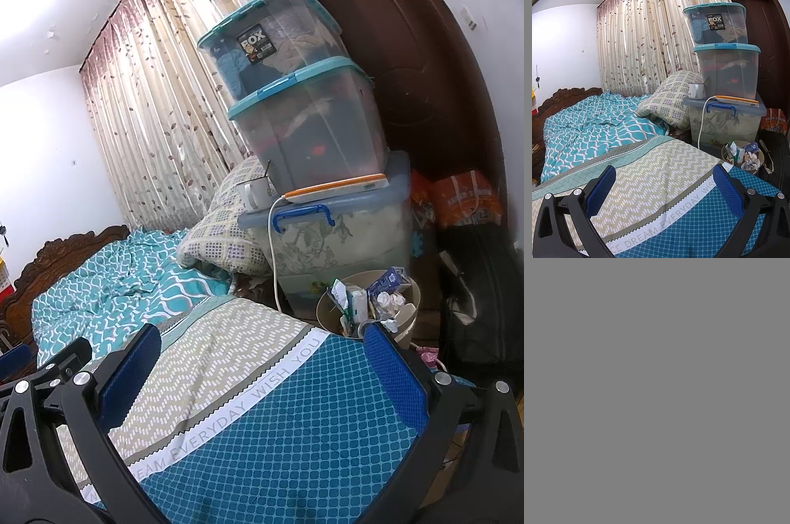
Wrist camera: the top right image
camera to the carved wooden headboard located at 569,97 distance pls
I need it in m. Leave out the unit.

1.662

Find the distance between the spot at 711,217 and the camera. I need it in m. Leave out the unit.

0.237

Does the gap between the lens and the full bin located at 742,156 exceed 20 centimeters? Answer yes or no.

Yes.

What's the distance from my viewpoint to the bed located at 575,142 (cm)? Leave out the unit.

86.1

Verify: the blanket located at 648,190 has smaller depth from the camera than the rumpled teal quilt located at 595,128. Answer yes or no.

Yes.

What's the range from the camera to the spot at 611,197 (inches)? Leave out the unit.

13.6

